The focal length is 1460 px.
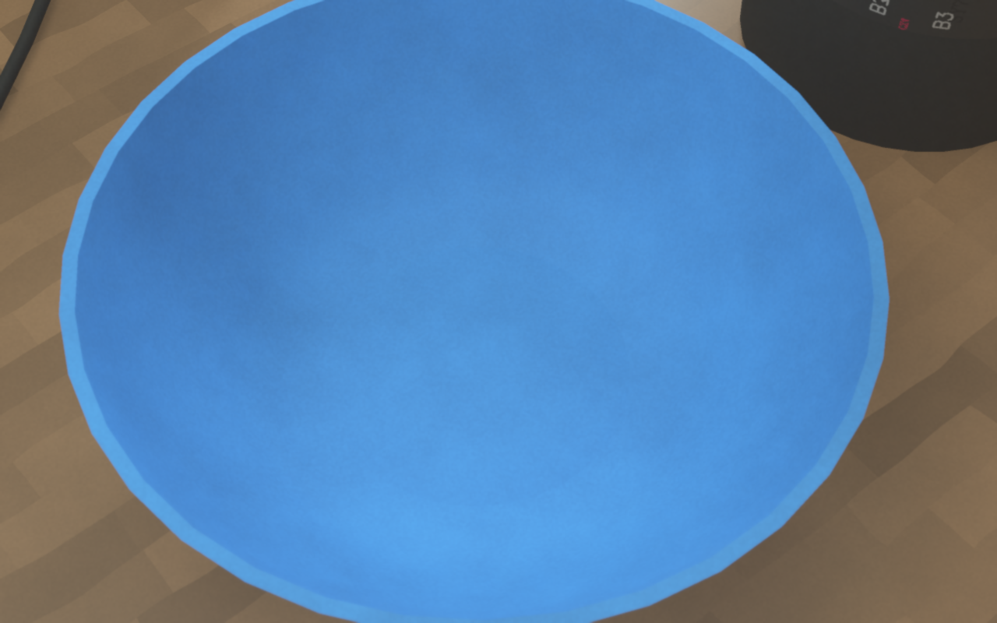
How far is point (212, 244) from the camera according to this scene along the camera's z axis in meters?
0.327

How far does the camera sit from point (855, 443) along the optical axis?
1.065ft

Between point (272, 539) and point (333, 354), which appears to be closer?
point (272, 539)

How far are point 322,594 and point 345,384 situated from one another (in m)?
0.080

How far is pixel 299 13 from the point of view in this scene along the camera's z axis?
1.089 feet

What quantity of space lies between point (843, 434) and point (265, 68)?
154mm

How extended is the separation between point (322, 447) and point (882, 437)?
0.407 feet

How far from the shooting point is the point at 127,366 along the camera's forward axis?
293 millimetres

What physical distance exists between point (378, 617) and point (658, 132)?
145mm

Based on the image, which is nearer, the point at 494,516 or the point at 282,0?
the point at 494,516

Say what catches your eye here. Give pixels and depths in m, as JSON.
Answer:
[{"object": "bowl", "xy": [473, 305], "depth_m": 0.340}]

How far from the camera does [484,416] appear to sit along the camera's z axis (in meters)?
0.323

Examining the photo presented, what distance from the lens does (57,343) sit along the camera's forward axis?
338 millimetres

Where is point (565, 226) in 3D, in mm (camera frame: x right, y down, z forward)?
(16, -21, 351)

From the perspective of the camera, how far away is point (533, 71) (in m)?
0.348

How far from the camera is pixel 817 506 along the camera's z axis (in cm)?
31.6

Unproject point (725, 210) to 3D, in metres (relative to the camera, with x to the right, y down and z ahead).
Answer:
(0.052, -0.023, 0.332)
